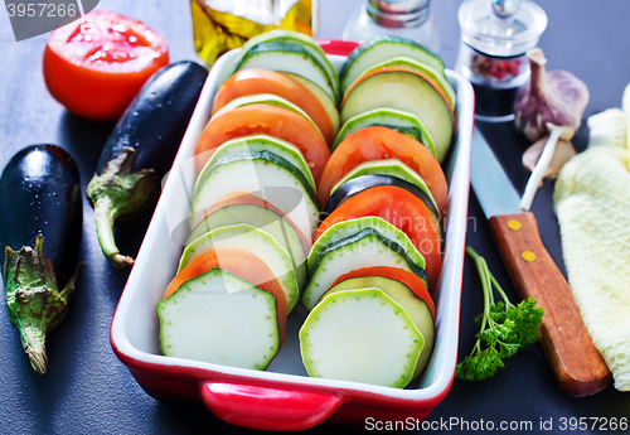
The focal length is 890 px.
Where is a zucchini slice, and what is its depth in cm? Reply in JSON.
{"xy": [258, 184], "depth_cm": 49.2}
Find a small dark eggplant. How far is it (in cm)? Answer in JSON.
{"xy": [141, 149], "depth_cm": 57.3}
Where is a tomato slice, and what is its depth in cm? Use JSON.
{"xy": [266, 126], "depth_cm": 51.4}
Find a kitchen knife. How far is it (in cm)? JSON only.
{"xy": [536, 276], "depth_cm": 53.2}
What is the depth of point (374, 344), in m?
0.443
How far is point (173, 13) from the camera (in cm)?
76.5
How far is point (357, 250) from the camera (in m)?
0.458
